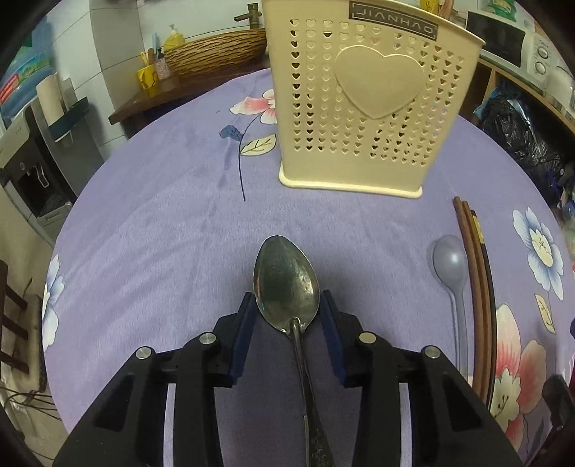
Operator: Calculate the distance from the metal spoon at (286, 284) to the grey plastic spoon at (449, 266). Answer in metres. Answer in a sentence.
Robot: distance from the metal spoon at (286, 284) to the grey plastic spoon at (449, 266) is roughly 0.114 metres
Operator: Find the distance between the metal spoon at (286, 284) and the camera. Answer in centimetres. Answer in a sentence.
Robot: Looking through the camera, the metal spoon at (286, 284) is about 11.9 centimetres away.
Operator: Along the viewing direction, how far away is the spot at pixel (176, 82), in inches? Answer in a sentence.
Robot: Seen from the camera, the spot at pixel (176, 82) lies at a depth of 21.5 inches.
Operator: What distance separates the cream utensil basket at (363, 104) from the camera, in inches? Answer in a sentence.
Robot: The cream utensil basket at (363, 104) is at a depth of 4.5 inches.
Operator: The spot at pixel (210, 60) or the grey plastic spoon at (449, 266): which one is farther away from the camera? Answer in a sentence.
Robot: Out of the spot at pixel (210, 60) and the grey plastic spoon at (449, 266), the one further from the camera is the spot at pixel (210, 60).
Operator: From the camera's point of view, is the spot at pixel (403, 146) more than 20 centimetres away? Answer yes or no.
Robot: No.
